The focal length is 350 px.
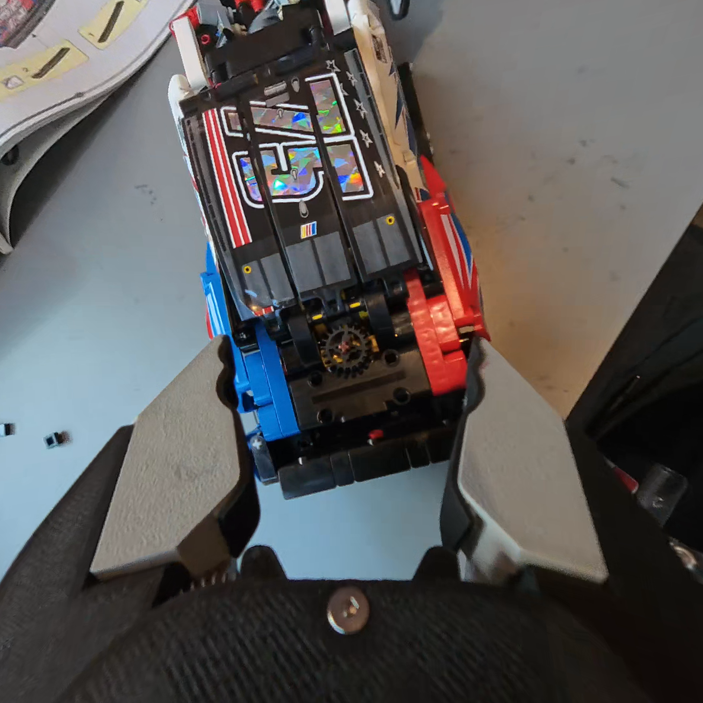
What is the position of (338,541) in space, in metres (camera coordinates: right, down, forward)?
(-0.008, 0.106, 0.189)

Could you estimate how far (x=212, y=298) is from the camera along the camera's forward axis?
150 millimetres

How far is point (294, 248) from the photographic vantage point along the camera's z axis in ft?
0.425

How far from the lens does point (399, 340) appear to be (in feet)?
0.458

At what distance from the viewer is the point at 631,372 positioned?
0.873 ft

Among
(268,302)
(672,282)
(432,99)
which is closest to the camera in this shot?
(268,302)

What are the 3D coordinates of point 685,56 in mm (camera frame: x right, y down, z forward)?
(167, -147, 182)

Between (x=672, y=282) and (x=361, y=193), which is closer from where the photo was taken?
(x=361, y=193)

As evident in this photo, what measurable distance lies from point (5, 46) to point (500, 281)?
33.2 centimetres

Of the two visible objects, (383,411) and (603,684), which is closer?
(603,684)

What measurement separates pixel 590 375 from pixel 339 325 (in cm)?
13.4

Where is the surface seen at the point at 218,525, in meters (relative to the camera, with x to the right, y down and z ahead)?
(-0.025, 0.033, 0.064)

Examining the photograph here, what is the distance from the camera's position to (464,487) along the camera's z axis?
7.0 cm

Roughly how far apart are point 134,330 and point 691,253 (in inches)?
15.69

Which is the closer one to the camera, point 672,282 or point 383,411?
point 383,411

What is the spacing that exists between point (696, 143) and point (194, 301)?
0.914ft

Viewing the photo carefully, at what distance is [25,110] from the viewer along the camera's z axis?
20.7 cm

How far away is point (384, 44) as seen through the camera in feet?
0.503

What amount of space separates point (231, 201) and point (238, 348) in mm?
56

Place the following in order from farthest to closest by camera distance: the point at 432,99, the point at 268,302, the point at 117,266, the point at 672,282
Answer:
the point at 672,282 > the point at 117,266 > the point at 432,99 > the point at 268,302

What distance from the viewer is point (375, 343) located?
140 mm

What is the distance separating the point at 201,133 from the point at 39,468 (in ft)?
0.748

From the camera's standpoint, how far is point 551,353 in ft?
0.592
